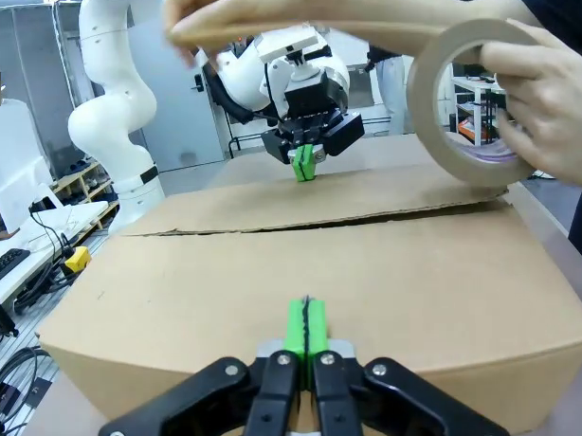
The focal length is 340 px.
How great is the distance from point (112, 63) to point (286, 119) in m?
0.443

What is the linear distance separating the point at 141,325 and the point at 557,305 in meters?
0.239

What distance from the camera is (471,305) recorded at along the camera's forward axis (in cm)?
15.4

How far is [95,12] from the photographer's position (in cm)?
50.2

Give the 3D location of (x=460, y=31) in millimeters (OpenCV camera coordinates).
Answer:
(101, -111, 163)

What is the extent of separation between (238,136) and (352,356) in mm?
4139

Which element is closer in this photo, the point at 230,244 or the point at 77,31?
the point at 230,244

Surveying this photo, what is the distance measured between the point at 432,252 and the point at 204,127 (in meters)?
3.869

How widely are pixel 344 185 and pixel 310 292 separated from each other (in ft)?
0.482

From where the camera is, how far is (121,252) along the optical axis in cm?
27.9

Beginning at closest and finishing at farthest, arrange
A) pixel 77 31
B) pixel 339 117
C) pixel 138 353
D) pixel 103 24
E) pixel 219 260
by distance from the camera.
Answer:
pixel 138 353, pixel 219 260, pixel 339 117, pixel 103 24, pixel 77 31

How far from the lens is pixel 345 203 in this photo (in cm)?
27.8

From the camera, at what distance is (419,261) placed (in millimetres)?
196

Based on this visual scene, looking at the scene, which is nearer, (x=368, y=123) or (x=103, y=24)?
(x=103, y=24)

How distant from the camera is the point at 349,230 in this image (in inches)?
9.51

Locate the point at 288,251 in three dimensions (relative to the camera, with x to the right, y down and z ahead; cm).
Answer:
(-0.2, 2.3, 23.3)

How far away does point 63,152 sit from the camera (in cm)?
295.7

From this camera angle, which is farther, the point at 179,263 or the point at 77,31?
the point at 77,31

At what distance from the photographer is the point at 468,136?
8.763 ft

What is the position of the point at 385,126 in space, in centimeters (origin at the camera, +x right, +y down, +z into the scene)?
(109.5, -106.5, 374.0)

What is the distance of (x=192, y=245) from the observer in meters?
0.266

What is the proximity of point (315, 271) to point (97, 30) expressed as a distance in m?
0.656

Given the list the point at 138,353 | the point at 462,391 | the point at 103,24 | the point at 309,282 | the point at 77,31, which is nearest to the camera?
the point at 462,391
